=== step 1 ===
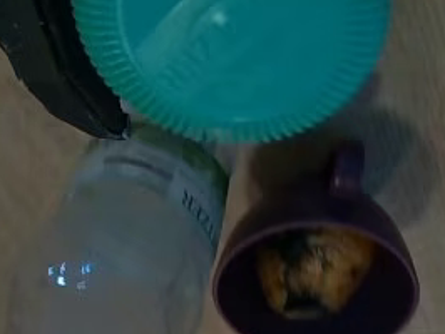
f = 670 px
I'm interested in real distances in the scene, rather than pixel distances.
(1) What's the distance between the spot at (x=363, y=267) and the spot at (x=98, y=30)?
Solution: Just about 278 mm.
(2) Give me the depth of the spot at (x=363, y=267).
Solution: Somewhere near 332 mm.
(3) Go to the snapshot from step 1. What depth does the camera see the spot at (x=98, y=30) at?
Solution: 75 mm from the camera.
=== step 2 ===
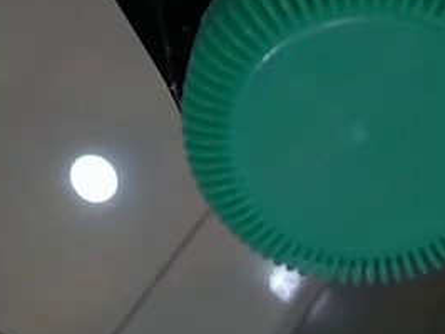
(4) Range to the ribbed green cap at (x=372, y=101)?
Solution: That's 59 mm.
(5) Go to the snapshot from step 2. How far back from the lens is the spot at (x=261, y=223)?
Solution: Somewhere near 67 mm.
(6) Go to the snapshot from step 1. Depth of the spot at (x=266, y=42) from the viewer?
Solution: Estimated at 84 mm.
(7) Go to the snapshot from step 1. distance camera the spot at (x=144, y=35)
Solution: 78 mm from the camera.
